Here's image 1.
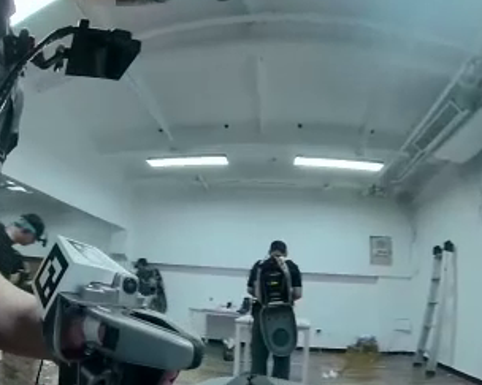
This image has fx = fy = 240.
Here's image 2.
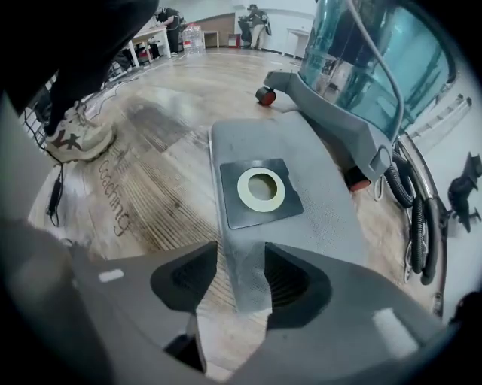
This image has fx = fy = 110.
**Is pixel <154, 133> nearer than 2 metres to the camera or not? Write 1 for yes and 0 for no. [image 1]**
0

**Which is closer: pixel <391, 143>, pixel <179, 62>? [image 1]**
Pixel <179, 62>

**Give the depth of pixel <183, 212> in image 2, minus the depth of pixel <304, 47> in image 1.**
-2.46 metres

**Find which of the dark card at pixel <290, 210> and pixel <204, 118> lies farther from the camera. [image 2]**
Pixel <204, 118>

